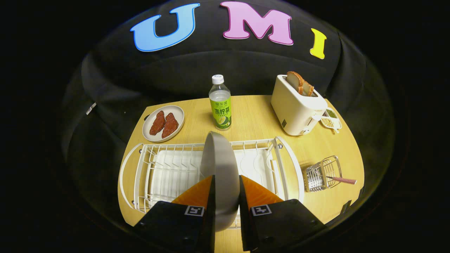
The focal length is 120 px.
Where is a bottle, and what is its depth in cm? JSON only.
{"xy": [220, 102], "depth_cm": 29.3}
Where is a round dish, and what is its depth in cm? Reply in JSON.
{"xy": [164, 123], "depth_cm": 41.0}
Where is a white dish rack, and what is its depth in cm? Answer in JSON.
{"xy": [158, 172], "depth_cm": 29.5}
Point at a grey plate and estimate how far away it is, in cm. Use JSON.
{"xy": [220, 164], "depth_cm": 11.7}
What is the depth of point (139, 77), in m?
0.39
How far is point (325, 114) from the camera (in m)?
0.42
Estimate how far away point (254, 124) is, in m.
0.42
